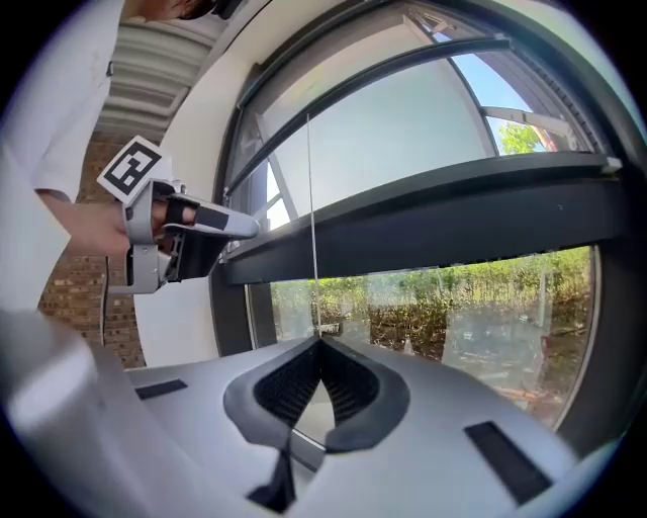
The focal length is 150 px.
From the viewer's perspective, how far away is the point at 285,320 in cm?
54.5

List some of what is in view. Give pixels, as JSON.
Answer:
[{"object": "cord", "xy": [311, 201]}]

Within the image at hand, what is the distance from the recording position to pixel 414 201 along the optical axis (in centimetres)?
13.5

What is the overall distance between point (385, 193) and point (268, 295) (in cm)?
53.8

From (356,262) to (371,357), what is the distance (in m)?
0.122

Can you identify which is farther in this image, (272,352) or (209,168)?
(209,168)

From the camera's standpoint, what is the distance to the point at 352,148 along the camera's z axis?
46.4 cm

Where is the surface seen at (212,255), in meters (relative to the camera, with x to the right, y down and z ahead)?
(-0.142, -0.007, 0.173)

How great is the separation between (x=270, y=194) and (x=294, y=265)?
21.01 inches

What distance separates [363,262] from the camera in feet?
0.582

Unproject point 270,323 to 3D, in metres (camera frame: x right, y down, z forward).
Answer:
(-0.204, 0.244, 0.555)

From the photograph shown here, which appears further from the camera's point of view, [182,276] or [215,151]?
[215,151]

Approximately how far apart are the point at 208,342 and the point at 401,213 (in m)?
0.625

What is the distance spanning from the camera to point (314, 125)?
490 mm

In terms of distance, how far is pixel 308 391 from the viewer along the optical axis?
3.40 inches

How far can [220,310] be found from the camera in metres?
0.442

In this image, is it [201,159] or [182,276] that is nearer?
[182,276]

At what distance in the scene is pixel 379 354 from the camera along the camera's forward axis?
0.077 metres
